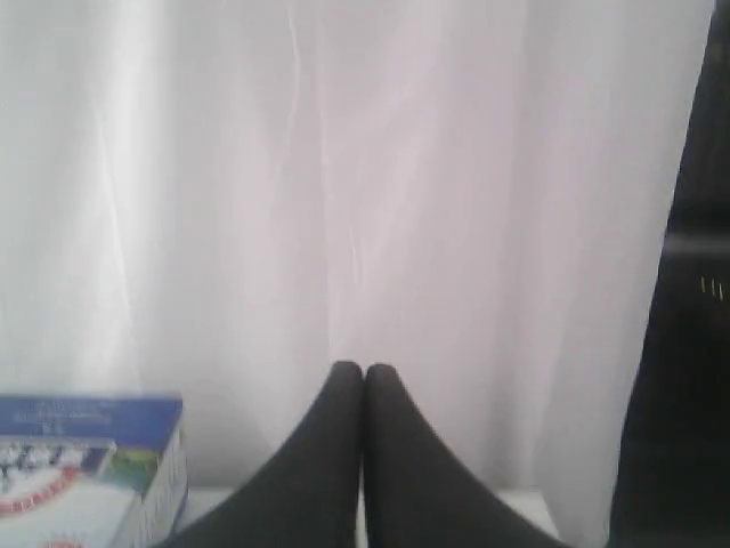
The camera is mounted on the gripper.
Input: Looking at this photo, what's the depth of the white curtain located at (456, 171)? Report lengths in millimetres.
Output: 584 mm
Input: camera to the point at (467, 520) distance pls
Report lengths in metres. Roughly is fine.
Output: 0.06 m
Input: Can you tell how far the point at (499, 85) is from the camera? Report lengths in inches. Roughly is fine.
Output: 22 in
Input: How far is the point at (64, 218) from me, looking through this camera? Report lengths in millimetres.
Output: 576 mm
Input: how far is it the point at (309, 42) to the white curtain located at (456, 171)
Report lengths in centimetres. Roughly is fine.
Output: 19 cm
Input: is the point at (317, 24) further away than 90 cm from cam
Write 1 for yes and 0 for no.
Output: 0
